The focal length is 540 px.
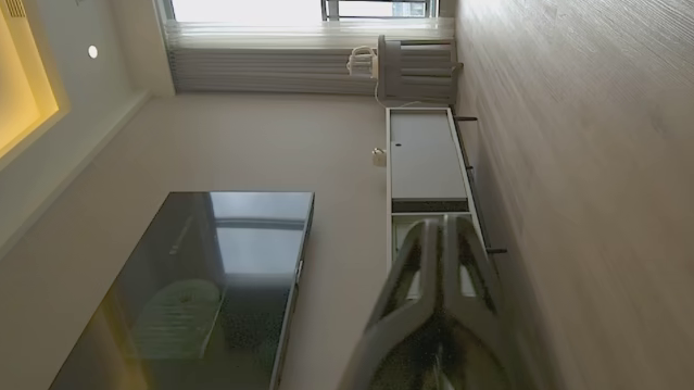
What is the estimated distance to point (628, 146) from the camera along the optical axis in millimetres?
1044

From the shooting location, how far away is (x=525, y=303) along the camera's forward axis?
6.683 feet

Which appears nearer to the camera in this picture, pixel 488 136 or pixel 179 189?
pixel 488 136

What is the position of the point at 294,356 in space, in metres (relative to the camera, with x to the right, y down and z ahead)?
(-0.180, 0.588, 2.084)

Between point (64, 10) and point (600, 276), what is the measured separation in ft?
11.501

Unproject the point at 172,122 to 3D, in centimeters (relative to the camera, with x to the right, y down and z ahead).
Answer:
(-113.9, -49.1, 375.6)

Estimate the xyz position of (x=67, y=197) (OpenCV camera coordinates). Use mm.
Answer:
(-1489, 0, 3183)

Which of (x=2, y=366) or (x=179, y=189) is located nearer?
(x=2, y=366)

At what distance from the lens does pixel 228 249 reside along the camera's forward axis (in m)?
2.540

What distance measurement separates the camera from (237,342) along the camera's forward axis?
6.870 feet

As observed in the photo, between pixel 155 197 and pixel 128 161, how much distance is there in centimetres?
49.0

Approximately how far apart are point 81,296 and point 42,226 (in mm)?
673

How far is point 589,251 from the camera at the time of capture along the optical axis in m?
1.312

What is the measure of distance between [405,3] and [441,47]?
623 mm

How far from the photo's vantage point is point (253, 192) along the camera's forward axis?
2862 mm

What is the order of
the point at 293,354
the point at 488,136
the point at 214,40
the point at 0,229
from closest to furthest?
the point at 293,354
the point at 488,136
the point at 0,229
the point at 214,40

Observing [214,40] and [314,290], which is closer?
[314,290]

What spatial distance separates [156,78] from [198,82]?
29.2cm

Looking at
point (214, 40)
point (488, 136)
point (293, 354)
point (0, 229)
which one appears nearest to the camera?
point (293, 354)

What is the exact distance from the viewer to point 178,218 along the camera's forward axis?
276.3 cm

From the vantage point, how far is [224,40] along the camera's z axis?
381.4 cm

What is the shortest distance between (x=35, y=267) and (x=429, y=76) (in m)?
2.345

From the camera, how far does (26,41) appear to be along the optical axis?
3276 millimetres
